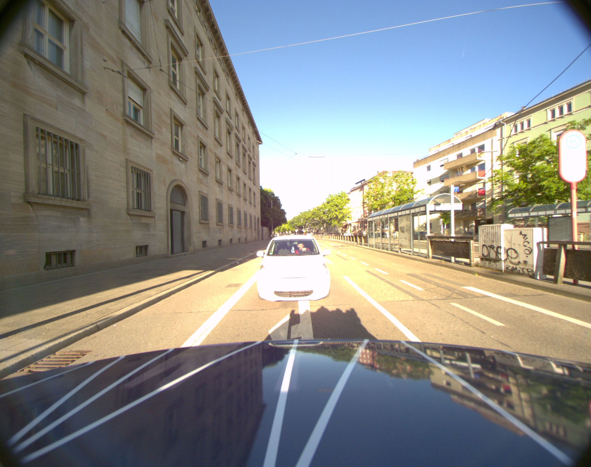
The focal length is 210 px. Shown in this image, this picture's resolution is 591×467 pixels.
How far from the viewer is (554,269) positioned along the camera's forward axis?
506 centimetres

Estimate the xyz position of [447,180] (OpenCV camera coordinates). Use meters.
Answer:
(25.10, -9.09, 34.47)

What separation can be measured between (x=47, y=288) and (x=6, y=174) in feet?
10.4

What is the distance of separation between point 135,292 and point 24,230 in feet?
11.1

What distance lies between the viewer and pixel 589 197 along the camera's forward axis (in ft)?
63.8

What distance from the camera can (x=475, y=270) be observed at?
7120mm

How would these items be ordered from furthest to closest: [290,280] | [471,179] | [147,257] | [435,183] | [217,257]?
[435,183] → [471,179] → [217,257] → [147,257] → [290,280]

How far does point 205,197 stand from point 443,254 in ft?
53.1

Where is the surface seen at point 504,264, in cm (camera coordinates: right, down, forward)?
(621, 86, 618)

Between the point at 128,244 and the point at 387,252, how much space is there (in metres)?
14.1

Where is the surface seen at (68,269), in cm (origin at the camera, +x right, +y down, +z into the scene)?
(-753, 111, 686)

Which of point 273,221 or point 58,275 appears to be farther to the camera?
point 273,221

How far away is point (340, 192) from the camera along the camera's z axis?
222 ft

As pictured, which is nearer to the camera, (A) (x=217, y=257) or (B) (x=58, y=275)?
(B) (x=58, y=275)

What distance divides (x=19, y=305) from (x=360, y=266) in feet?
34.3

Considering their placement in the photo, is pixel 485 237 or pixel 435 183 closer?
pixel 485 237

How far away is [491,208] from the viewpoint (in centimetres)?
2450

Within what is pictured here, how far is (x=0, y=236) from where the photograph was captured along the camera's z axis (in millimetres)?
5209

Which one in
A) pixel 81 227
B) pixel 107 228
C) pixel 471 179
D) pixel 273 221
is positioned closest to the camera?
pixel 81 227

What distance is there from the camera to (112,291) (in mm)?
5870

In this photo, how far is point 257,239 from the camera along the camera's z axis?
1490 inches

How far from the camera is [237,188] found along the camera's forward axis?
1025 inches

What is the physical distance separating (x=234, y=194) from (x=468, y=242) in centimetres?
2227
